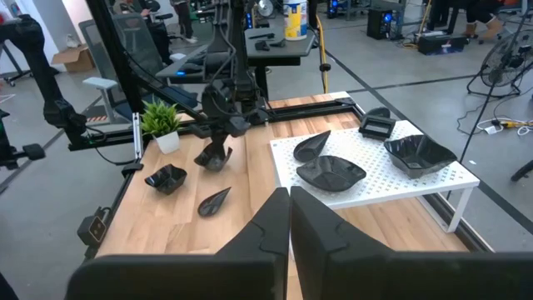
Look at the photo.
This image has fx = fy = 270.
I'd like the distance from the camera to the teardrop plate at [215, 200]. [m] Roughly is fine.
0.63 m
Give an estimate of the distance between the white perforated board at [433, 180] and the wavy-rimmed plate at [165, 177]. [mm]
588 mm
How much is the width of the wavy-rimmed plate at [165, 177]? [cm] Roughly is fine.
8 cm
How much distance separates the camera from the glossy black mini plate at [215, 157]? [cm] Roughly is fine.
75 cm
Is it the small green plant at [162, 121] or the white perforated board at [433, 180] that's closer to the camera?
the white perforated board
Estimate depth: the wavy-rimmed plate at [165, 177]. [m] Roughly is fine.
0.69 m
